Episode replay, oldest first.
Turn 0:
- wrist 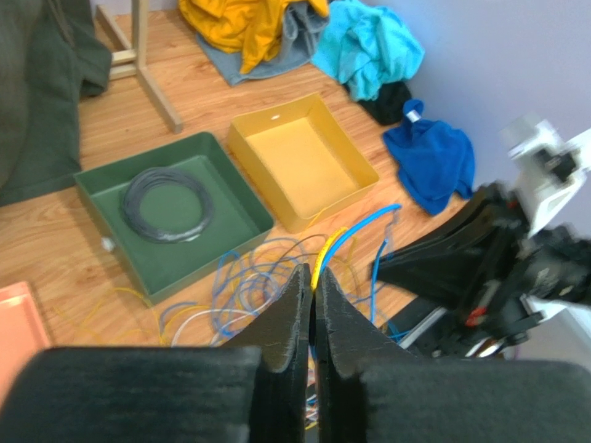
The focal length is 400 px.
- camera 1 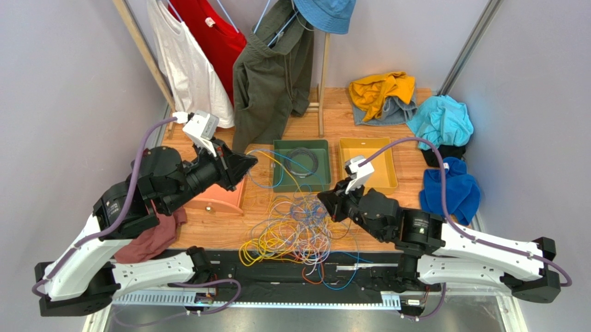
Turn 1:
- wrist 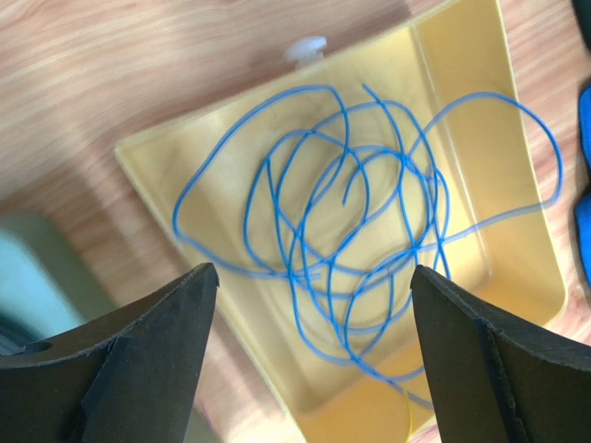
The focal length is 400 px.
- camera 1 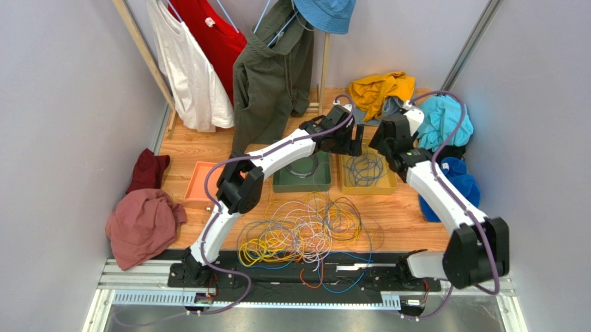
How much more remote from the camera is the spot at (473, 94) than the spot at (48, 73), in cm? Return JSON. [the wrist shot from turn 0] {"value_cm": 30.2}
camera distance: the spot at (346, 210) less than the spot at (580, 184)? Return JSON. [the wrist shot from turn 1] {"value": true}
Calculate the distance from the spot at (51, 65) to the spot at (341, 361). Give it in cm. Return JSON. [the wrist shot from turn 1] {"value_cm": 22.0}
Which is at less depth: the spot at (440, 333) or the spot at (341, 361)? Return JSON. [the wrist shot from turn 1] {"value": "spot at (440, 333)"}
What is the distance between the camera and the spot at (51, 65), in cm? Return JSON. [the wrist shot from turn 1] {"value_cm": 17.7}
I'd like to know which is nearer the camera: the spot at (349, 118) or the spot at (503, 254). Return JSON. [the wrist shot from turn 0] {"value": "spot at (503, 254)"}
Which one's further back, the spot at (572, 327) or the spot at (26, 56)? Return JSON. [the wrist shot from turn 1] {"value": "spot at (572, 327)"}
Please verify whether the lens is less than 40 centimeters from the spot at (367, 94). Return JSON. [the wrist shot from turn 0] {"value": false}
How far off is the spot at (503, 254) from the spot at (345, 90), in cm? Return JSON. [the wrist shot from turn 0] {"value_cm": 63.4}
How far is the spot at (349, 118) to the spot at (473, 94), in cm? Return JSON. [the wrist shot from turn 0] {"value_cm": 25.9}
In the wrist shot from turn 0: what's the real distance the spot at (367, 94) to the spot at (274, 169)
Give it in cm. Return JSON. {"value_cm": 27.8}
